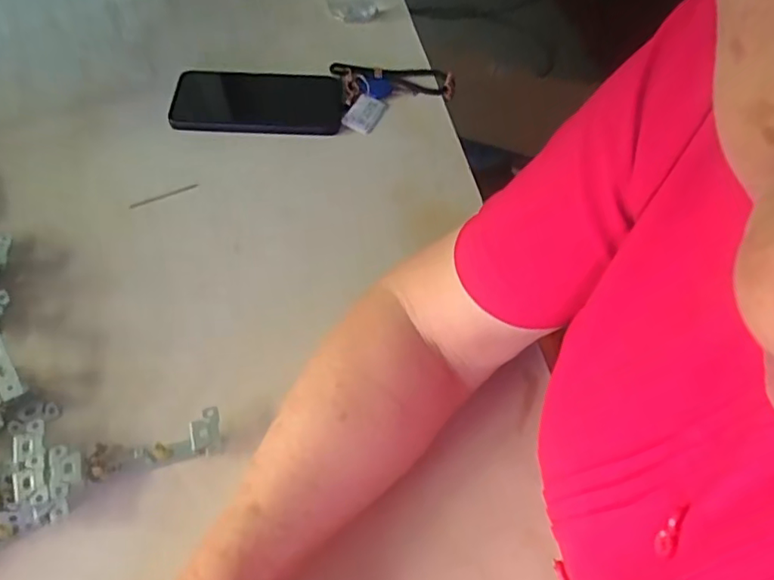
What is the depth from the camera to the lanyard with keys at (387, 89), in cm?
59.0
